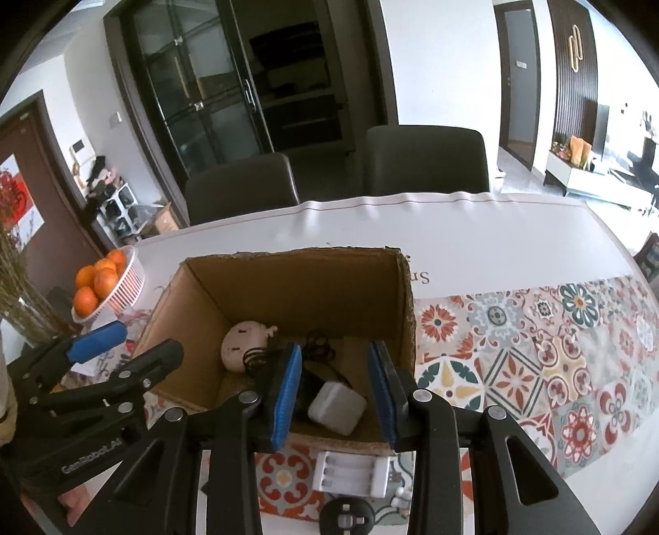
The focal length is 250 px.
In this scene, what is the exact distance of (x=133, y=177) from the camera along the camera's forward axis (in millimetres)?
1300

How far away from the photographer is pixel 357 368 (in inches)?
10.96

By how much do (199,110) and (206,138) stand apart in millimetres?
207

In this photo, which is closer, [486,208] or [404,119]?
[486,208]

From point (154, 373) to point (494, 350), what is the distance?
0.345 metres

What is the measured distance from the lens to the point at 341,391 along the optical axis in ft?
0.720

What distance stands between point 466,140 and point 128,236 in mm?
2104

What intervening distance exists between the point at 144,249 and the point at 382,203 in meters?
0.710

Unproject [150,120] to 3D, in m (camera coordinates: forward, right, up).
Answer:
(1.081, -1.204, 1.073)

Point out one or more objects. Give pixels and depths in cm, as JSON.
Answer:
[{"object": "open brown cardboard box", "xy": [288, 288], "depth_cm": 25.0}, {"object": "white square plastic charger block", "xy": [337, 408], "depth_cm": 21.5}, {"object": "white plastic battery holder", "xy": [354, 473], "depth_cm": 20.5}, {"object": "white table", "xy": [474, 231], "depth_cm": 42.2}]

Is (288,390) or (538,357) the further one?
(538,357)

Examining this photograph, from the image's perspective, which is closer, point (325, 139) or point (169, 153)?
point (169, 153)

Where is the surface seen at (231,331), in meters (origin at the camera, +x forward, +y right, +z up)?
(0.307, -0.132, -0.062)

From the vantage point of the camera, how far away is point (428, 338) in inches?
11.93

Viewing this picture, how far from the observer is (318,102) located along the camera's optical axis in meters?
2.485

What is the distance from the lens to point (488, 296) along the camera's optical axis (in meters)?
0.324

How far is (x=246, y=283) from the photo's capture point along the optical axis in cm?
25.6

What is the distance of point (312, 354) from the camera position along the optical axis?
0.286 m
